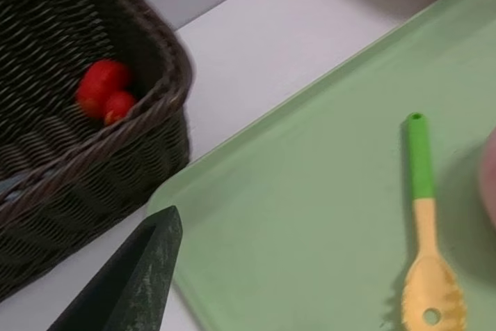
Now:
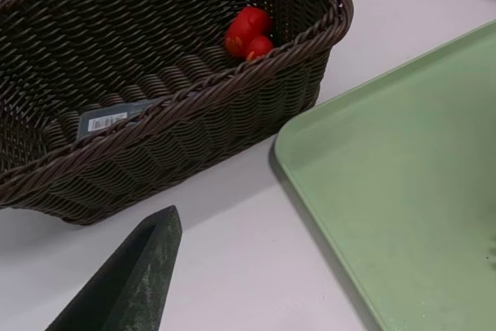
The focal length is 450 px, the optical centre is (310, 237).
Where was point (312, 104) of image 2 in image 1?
[184, 164]
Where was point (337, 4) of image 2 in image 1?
[171, 66]
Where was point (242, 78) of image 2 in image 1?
[69, 170]
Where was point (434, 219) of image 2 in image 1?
[322, 286]
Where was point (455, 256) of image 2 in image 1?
[346, 328]
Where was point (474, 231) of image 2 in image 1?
[365, 295]
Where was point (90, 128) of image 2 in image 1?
out of view
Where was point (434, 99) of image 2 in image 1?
[316, 141]
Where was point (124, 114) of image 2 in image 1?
out of view
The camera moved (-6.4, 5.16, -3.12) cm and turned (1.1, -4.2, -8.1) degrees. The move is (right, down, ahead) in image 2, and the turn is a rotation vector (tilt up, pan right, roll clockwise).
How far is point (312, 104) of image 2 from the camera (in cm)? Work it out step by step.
In image 1: (184, 164)
Lens distortion: small
With the camera's turn undone = (184, 164) rotated by (-1.1, 4.2, 8.1) degrees = (230, 160)
Disparity in x = 230 − 312 = -82 px
Pixels from centre = 230 − 310 = -80 px
Depth = (focal length × move right − pixels from centre × move ahead) ÷ disparity = (450 × (-6.4) − (-80) × (-3.12)) ÷ (-82) = (-2880 − 249.6) ÷ (-82) = -3129.6 ÷ (-82) = 38.2 cm
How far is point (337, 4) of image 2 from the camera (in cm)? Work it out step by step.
In image 1: (171, 66)
Lens distortion: small
With the camera's turn undone = (171, 66) rotated by (-1.1, 4.2, 8.1) degrees = (231, 64)
Disparity in x = 231 − 337 = -106 px
Pixels from centre = 231 − 310 = -79 px
Depth = (focal length × move right − pixels from centre × move ahead) ÷ disparity = (450 × (-6.4) − (-79) × (-3.12)) ÷ (-106) = (-2880 − 246.48) ÷ (-106) = -3126.48 ÷ (-106) = 29.5 cm
